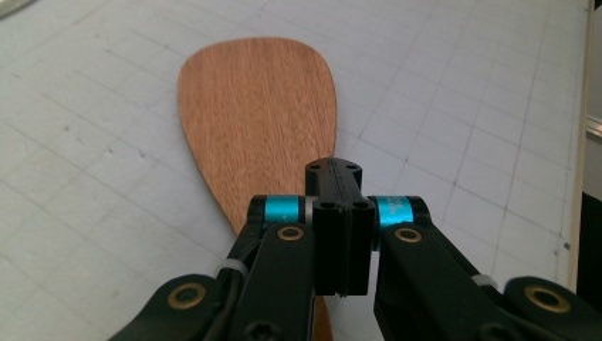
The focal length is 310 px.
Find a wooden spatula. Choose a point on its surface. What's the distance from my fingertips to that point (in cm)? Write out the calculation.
Where the fingertips would meet: pixel (327, 190), depth ≈ 11.4 cm
Wooden spatula: pixel (259, 120), depth ≈ 14.2 cm
Forward = object depth − fingertip depth = 14.2 − 11.4 = 2.8 cm
Right of the fingertips ≈ -2.9 cm
Down from the fingertips ≈ -3.1 cm
Total distance = √(forward² + right² + down²) = √(2.8² + (-2.9)² + (-3.1)²) = 5.1 cm
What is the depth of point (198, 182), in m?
0.132
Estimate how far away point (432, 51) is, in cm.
18.7
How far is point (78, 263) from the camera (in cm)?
11.2
